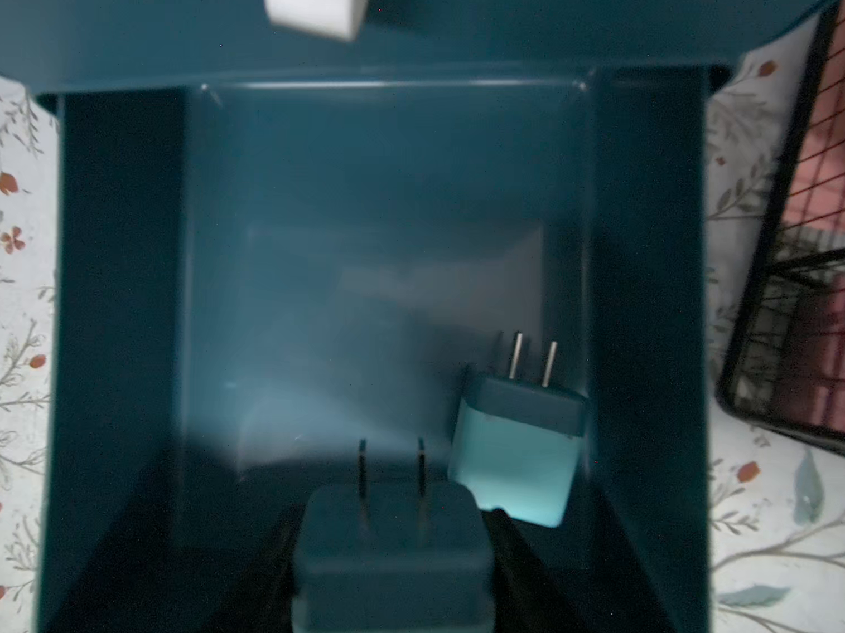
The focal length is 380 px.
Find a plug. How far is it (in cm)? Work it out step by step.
Pixel: (521, 423)
Edges: (458, 412), (582, 440)
Span in the image = √((582 − 458)² + (440 − 412)²) = 127 px
True span ≈ 4.3 cm
Depth = focal length × true span / span in the image = 380 × 4.3 / 127 = 12.9 cm
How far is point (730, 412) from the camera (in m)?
0.154
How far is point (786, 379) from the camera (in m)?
0.148
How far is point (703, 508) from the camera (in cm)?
10.3
